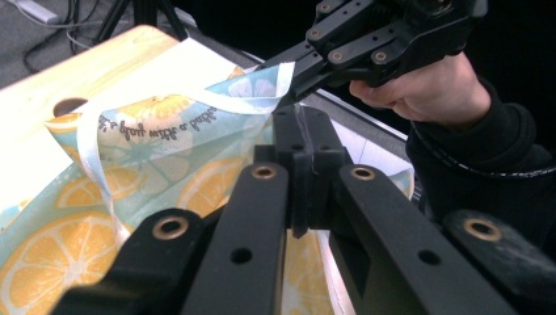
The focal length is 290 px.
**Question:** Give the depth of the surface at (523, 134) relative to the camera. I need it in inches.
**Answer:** about 9.2 inches

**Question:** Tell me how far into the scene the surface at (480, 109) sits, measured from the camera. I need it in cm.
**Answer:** about 22.0 centimetres

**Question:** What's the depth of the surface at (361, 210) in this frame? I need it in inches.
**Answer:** about 2.6 inches

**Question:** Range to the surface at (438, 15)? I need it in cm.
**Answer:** about 15.5 centimetres

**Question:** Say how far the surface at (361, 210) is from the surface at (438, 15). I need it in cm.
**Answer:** about 14.4 centimetres

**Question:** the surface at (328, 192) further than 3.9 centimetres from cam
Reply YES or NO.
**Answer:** YES

